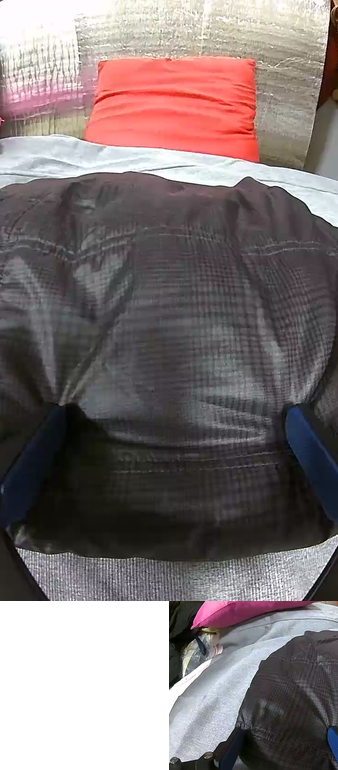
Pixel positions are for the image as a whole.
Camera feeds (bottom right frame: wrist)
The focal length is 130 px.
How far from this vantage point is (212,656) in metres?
0.47

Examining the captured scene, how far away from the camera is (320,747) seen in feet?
0.29

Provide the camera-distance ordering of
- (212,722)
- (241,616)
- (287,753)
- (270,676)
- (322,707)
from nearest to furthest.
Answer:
(287,753)
(322,707)
(270,676)
(212,722)
(241,616)

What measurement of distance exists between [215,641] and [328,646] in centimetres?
41.4

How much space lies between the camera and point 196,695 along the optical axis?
27.5 centimetres

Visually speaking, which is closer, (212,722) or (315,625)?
(212,722)

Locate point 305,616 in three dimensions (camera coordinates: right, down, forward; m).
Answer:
(0.141, -0.211, 0.325)

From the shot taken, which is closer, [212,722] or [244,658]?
[212,722]

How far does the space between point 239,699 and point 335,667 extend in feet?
0.48

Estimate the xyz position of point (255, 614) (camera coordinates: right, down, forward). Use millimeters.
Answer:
(-4, -222, 362)

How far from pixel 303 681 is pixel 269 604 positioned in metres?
0.30

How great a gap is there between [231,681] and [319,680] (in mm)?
167

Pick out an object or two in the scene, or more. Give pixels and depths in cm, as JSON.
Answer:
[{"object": "grey sheet", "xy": [204, 701], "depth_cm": 23.1}]

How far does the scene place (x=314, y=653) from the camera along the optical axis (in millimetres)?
164

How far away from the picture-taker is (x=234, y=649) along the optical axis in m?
0.42

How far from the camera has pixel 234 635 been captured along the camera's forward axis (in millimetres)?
418

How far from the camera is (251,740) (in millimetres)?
110

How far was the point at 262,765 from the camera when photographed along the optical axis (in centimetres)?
9.7
